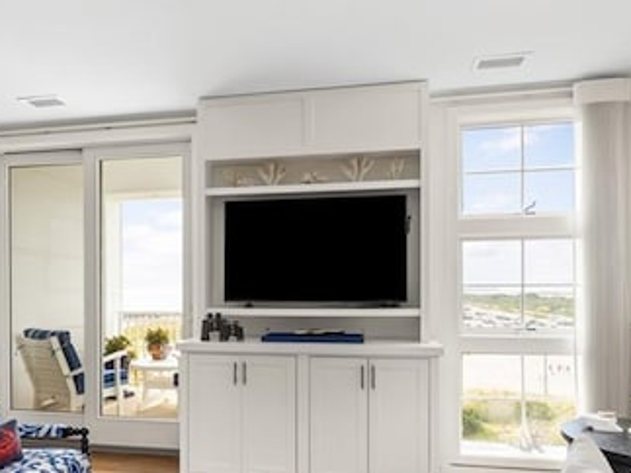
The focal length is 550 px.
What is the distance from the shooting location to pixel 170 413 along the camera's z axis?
4.05m

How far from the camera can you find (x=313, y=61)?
3.19 meters

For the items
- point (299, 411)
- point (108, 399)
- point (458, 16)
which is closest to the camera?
point (458, 16)

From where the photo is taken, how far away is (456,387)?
366 centimetres

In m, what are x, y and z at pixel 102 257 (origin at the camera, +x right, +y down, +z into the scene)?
(-1.65, 0.16, 4.17)

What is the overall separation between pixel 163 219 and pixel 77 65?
4.39 feet

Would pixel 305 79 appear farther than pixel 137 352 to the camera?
No

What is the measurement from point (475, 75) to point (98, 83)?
2250 millimetres

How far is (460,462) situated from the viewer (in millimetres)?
3598

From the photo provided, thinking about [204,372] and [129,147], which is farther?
[129,147]

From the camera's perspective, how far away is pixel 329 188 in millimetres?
3563

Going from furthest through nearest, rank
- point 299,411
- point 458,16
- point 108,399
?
1. point 108,399
2. point 299,411
3. point 458,16

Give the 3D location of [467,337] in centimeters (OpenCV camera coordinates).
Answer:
(99, 67, 369)

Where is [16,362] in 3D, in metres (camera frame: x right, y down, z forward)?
(-2.42, 1.02, 4.21)

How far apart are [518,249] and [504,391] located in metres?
0.93

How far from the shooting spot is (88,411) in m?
4.09

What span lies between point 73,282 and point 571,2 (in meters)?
3.66

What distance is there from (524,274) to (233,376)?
1.98 meters

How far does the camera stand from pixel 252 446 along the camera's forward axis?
331 cm

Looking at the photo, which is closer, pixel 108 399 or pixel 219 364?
pixel 219 364

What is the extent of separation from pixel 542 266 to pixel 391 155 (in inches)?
47.2

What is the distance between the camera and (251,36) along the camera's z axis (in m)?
2.84

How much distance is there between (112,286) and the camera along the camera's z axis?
4.14m
